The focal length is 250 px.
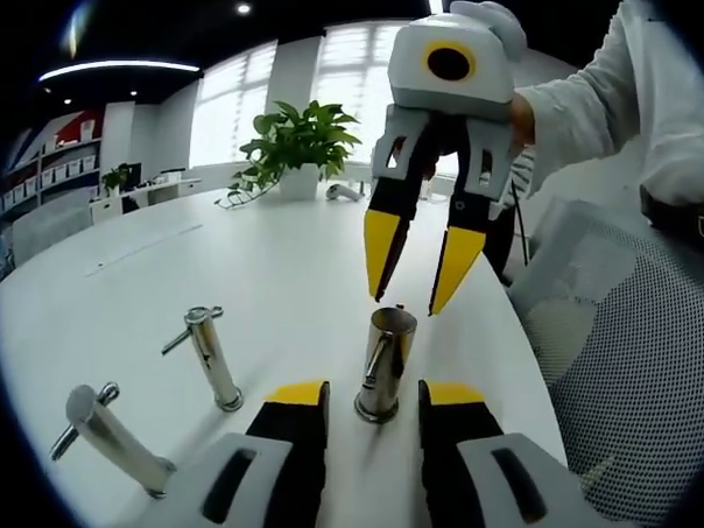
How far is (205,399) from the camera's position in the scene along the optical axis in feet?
0.370

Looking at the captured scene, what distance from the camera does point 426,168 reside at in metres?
0.148

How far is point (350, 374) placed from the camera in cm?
14.9

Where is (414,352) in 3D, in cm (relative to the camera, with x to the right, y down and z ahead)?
(4.6, 6.6, 17.2)

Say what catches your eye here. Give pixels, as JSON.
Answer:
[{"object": "grey mesh chair", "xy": [633, 340]}]

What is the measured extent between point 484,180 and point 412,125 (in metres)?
0.057

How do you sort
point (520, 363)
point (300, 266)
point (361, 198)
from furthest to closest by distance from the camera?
1. point (361, 198)
2. point (300, 266)
3. point (520, 363)

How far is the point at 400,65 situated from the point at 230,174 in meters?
3.602

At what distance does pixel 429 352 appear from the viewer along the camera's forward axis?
0.564 feet

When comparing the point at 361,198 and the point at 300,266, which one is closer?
the point at 300,266

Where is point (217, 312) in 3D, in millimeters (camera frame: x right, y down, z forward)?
(-64, 22, 103)

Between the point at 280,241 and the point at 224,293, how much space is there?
0.573 feet

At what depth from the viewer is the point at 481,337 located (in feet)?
0.624

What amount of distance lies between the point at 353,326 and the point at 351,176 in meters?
2.426

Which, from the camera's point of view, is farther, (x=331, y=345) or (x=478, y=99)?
(x=331, y=345)

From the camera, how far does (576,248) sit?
0.191 metres

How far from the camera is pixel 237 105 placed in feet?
8.780

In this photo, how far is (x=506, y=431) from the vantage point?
0.099 m
